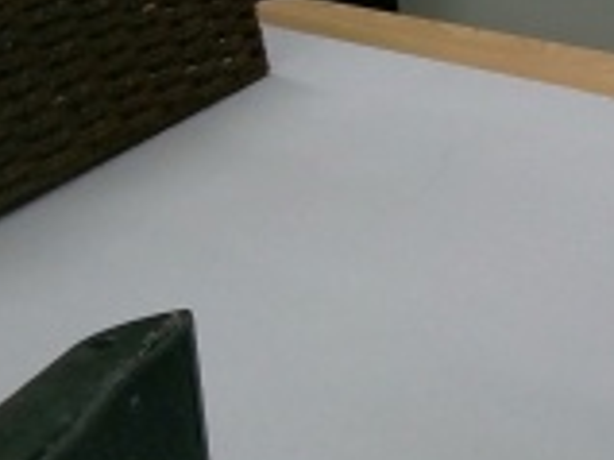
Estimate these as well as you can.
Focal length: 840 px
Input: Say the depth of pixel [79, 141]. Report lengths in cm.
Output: Approximately 50.2 cm
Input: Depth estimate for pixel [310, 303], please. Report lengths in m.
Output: Approximately 0.366 m
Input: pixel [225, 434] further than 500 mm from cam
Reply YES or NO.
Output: NO
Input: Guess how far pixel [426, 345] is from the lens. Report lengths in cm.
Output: Approximately 32.5 cm
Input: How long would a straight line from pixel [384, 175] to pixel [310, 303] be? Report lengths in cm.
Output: Approximately 10.4 cm
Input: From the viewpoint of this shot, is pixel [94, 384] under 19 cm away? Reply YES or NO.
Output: YES
